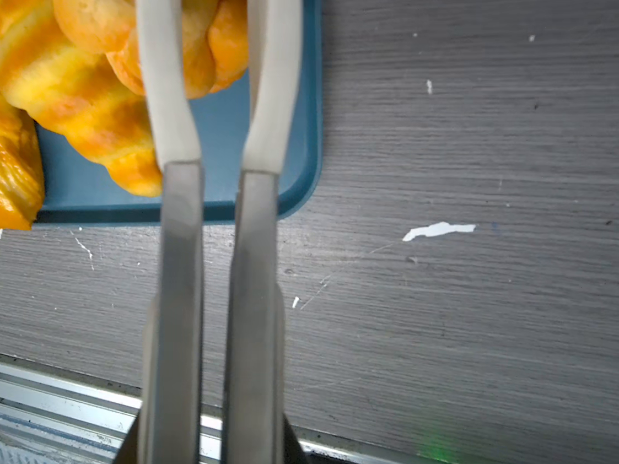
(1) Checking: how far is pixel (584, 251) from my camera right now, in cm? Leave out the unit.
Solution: 22.7
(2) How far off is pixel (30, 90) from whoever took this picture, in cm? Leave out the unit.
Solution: 14.8
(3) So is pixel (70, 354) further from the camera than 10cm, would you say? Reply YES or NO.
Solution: YES
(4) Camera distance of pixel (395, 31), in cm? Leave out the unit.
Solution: 18.9
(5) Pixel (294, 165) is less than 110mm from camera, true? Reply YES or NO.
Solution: NO
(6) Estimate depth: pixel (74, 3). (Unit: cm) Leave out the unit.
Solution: 10.3
